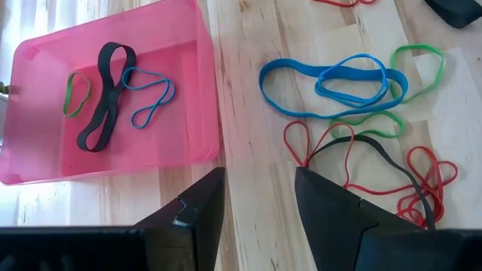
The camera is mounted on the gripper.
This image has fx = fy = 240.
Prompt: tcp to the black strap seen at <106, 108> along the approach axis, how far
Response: The black strap seen at <106, 108> is 8.9 in ahead.

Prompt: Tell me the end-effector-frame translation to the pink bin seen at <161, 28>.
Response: It needs 4.5 in to the left, 3.1 in up and 9.3 in forward.

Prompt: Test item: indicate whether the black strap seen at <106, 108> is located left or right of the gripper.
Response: Should be left.

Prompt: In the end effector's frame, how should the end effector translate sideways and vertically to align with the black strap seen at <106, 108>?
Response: The alignment correction needed for the black strap seen at <106, 108> in the end effector's frame is 7.7 in to the left and 0.8 in down.

